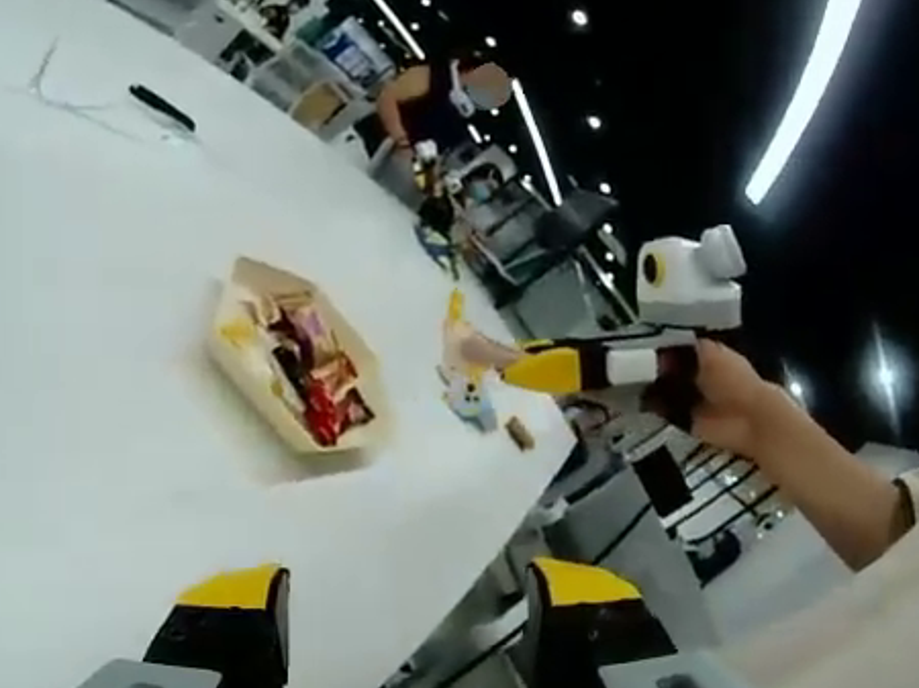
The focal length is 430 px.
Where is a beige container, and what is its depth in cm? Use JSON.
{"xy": [254, 274], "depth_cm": 38.4}
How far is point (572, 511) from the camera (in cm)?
161.2
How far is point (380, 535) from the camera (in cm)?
34.8
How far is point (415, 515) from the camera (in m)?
0.411
